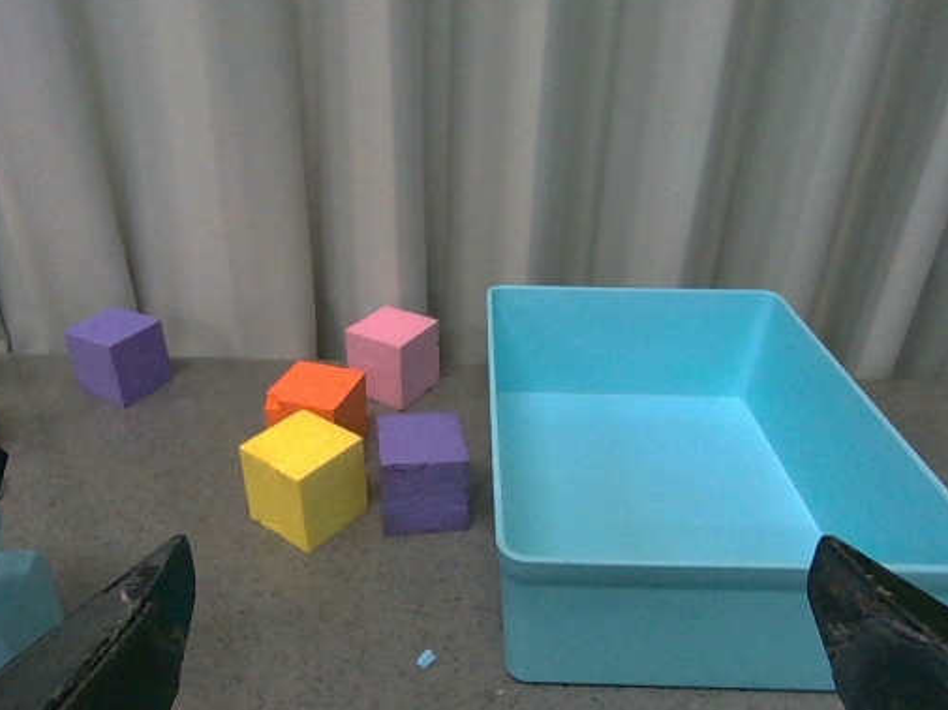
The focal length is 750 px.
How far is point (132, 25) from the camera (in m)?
0.60
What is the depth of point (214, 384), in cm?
68.9
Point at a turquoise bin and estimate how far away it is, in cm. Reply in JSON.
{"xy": [680, 436], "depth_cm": 60.7}
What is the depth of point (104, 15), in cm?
60.2
